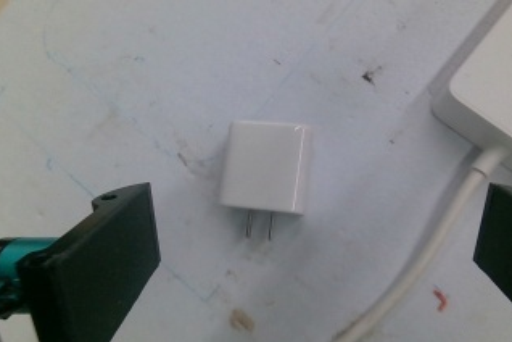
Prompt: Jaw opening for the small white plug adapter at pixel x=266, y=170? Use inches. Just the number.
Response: 2

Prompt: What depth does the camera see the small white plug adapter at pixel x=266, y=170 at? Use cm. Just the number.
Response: 19

